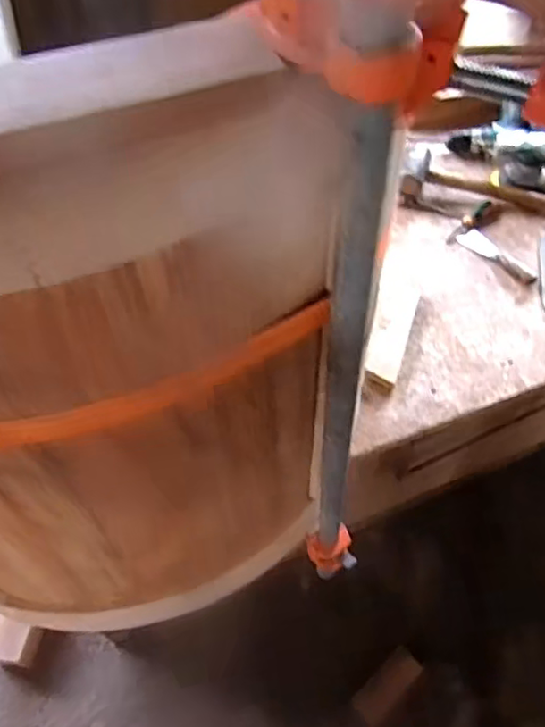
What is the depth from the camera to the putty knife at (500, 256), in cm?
103.1
